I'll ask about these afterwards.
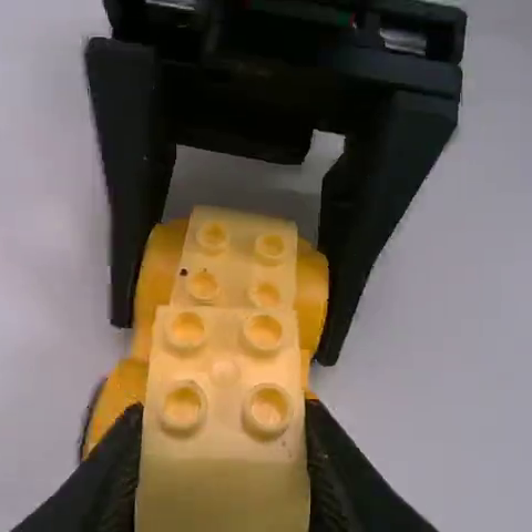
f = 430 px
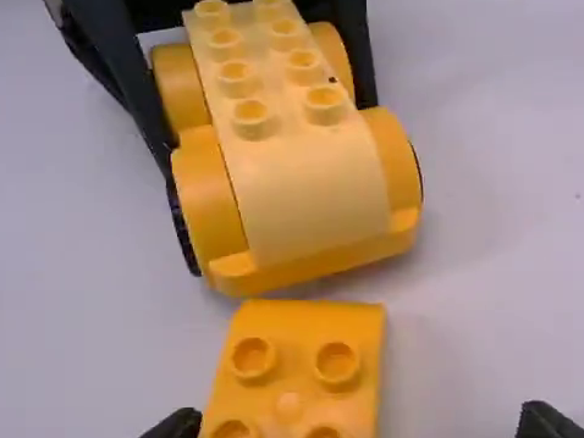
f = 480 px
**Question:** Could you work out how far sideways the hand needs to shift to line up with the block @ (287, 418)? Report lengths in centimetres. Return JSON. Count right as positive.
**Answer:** {"right_cm": -1.4}

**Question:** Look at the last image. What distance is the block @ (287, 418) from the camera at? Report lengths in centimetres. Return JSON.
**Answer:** {"result_cm": 8.8}

